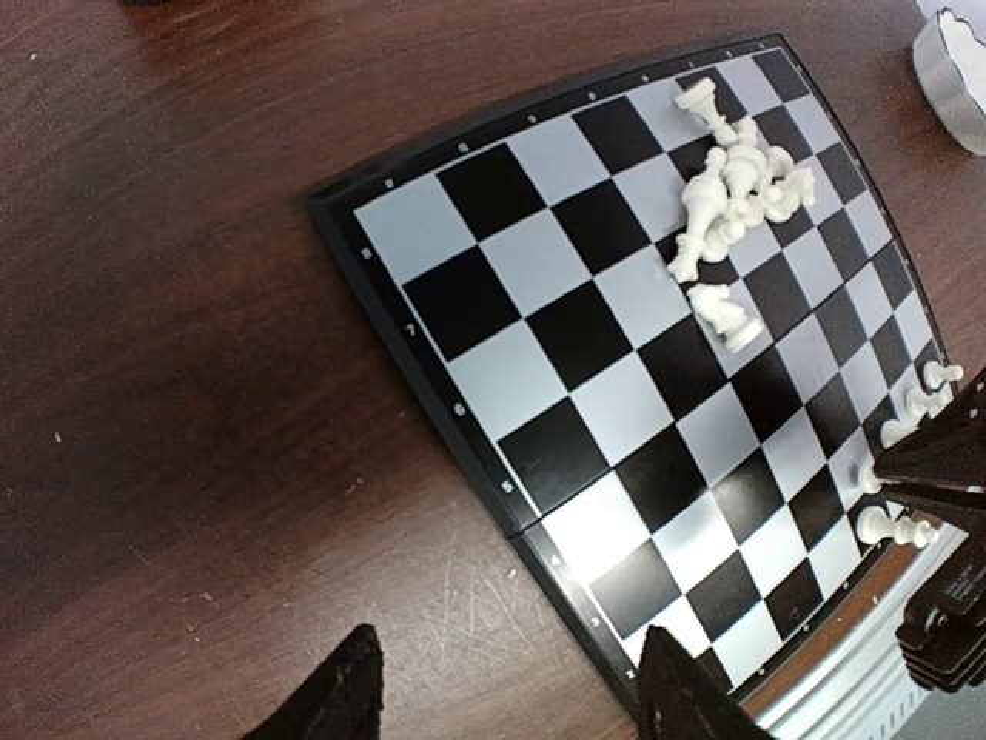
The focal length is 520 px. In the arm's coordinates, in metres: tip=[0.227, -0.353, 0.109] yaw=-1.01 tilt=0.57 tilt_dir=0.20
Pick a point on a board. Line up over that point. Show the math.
Board: at (666, 477)
Spot straight below the gripper: (453, 550)
Gap right in the picture ≈ 0.079 m
Gap up in the picture ≈ 0.028 m
Picture right, in the arm's axes = (cos(yaw), sin(yaw)) = (cos(-1.01), sin(-1.01)) = (0.532, -0.847)
Picture up, in the arm's axes = (-sin(yaw), cos(yaw)) = (0.847, 0.532)
Move = gap right · picture right + gap up · picture up = 0.079 · (0.532, -0.847) + 0.028 · (0.847, 0.532) = (0.066, -0.052) m
Goal = tip + move = (0.227, -0.353) + (0.066, -0.052) = (0.293, -0.405) m
Distance to move = √(0.066² + (-0.052)²) = 0.084 m
Lined up before the move (within 0.02 m)? 0.084 ≥ 0.02, so no
